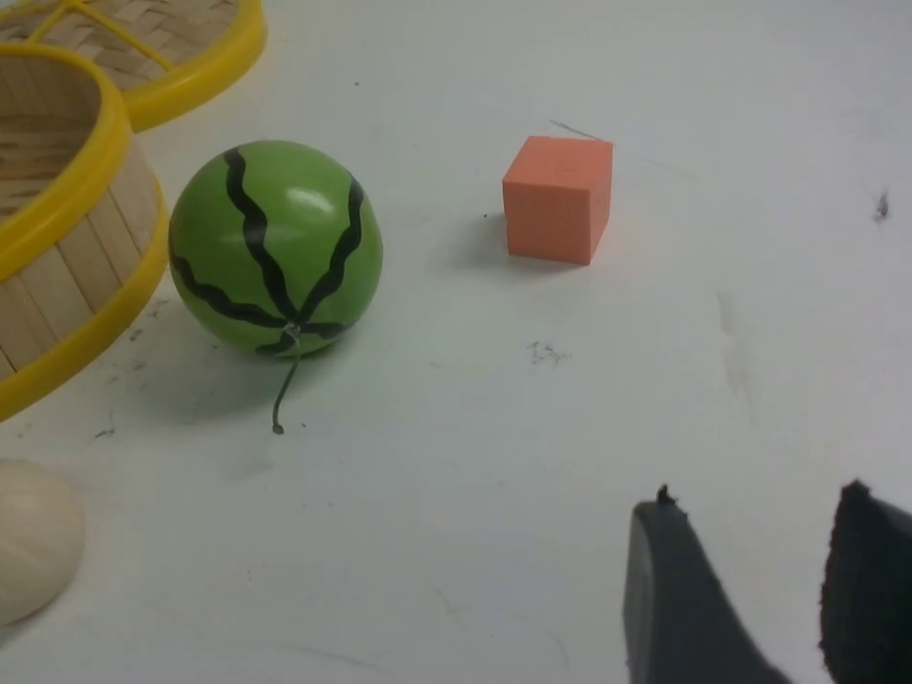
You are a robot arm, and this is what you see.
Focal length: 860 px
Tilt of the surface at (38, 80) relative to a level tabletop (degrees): 89
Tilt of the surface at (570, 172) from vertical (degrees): 88
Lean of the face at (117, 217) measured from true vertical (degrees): 5
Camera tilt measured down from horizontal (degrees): 44
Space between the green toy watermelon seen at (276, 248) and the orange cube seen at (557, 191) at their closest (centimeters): 5.5
